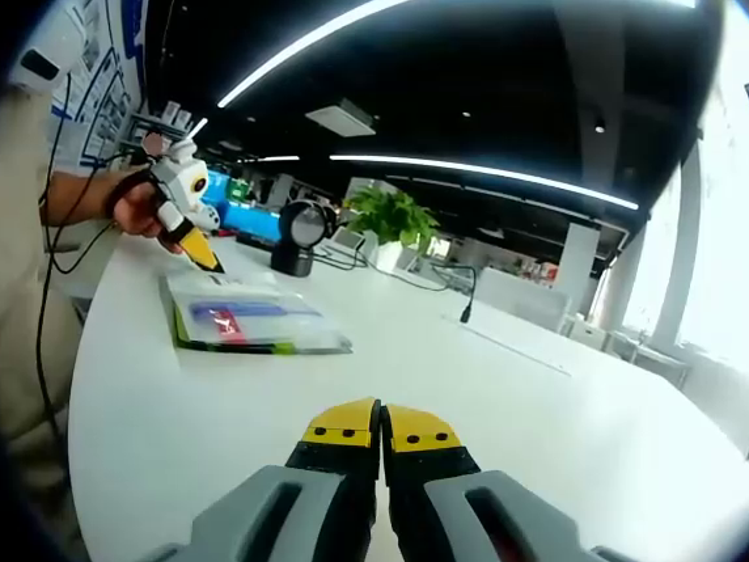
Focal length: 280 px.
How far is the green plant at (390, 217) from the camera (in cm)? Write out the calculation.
Physical size: about 20.5 cm
Edge pixels: (384, 244), (397, 190)
Size in pixels = sqrt((397 - 384)^2 + (244 - 190)^2) = 56 px
Depth = focal length * physical size / size in pixels = 280 * 20.5 / 56 = 102.5 cm
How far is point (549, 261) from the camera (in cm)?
473.2
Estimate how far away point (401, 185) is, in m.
5.273
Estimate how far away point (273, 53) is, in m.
2.466
